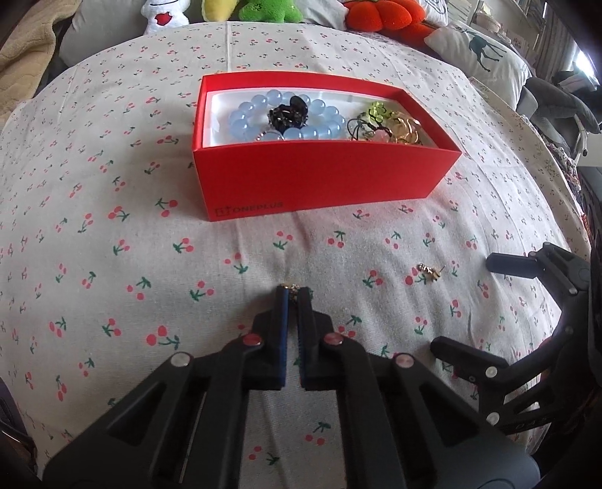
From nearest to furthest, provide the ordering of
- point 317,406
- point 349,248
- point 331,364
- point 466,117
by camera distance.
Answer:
point 331,364 → point 317,406 → point 349,248 → point 466,117

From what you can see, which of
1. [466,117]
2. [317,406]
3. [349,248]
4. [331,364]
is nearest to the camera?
[331,364]

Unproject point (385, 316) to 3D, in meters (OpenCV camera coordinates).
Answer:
(0.054, 0.045, 0.119)

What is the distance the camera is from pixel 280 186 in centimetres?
12.2

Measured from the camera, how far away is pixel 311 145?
101 millimetres

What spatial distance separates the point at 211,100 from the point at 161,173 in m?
0.062

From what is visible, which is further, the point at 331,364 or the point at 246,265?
the point at 246,265

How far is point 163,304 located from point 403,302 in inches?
5.30

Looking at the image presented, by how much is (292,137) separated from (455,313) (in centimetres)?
15.4

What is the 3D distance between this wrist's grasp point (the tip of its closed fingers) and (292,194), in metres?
0.059

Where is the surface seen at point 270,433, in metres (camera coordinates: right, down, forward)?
(-0.009, 0.091, 0.078)

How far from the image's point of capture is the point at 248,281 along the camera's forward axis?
0.385 feet

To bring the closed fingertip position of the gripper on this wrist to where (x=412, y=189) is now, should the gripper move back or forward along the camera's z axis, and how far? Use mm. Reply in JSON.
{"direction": "forward", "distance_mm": 24}

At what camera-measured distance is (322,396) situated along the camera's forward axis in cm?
9.2

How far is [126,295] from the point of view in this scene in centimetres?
9.9

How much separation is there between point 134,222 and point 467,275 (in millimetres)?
235

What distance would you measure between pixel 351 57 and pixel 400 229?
32.9 centimetres

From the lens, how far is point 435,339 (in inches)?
4.31

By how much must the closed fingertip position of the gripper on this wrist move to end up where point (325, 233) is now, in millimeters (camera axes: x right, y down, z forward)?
(21, -37, 8)

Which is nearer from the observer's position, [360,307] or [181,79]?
[360,307]

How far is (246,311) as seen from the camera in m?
0.110

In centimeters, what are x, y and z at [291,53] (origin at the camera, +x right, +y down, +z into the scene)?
(0.0, -26.8, 26.1)

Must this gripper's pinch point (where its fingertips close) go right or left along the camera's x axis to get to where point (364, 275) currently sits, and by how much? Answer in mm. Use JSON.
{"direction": "right", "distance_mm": 43}

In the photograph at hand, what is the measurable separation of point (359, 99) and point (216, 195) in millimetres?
144

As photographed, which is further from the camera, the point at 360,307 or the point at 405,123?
the point at 405,123

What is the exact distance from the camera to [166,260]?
4.44 inches

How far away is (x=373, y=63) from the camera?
30.1 centimetres
